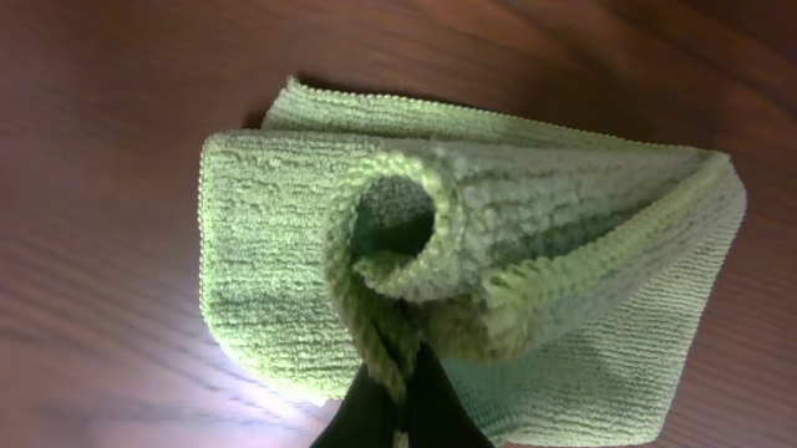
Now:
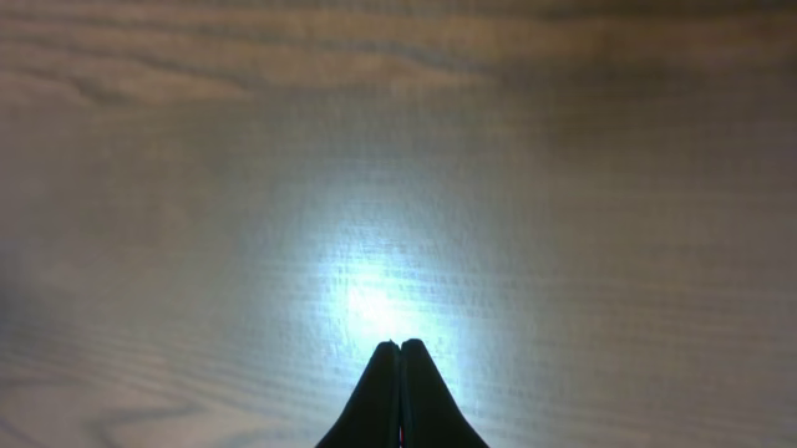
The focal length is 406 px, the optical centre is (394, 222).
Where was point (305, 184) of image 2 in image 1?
hidden
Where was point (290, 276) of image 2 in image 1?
hidden
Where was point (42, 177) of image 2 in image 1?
[195, 49]
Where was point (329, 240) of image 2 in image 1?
hidden
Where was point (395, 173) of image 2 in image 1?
hidden
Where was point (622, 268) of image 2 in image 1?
out of view
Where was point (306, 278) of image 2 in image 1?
hidden
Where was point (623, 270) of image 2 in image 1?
out of view
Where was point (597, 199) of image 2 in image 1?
out of view
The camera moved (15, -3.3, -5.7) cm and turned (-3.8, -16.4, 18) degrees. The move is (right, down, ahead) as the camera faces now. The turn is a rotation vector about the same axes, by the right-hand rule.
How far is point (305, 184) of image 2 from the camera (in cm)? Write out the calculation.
Match in image 1: hidden, so can't triangulate
Depth ≈ 18.5 cm
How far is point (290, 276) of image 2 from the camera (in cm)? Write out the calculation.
Match in image 1: hidden, so can't triangulate
Depth ≈ 20.1 cm
